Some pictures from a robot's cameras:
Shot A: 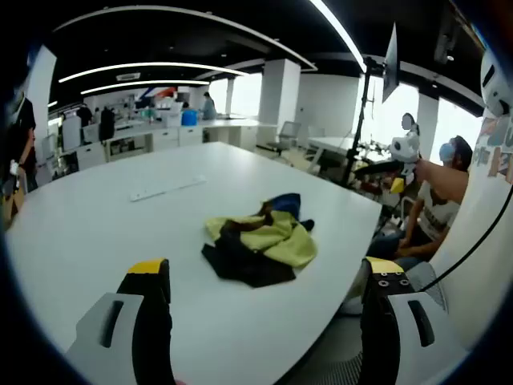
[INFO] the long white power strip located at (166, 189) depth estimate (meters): 0.52
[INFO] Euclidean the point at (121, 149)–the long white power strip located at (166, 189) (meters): 4.61
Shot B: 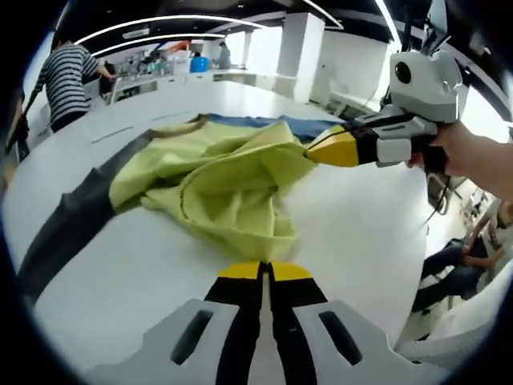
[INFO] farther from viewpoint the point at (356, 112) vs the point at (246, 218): point at (356, 112)
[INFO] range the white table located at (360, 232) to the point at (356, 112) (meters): 2.43
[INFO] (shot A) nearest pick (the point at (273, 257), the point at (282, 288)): point at (282, 288)
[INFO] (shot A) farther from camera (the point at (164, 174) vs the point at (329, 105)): point at (329, 105)
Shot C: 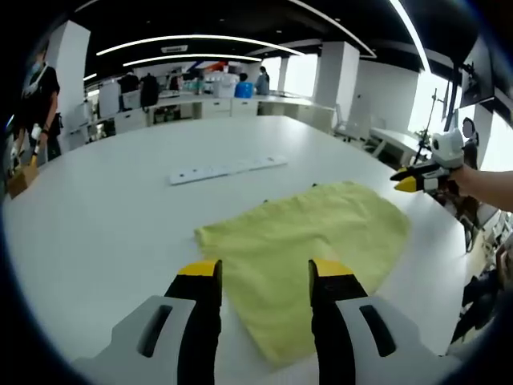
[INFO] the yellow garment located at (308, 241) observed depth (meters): 0.22
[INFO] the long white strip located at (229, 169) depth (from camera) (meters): 0.38
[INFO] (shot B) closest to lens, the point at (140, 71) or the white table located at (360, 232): white table located at (360, 232)
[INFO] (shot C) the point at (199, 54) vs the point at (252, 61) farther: point at (252, 61)
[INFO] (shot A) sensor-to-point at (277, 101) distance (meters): 3.91
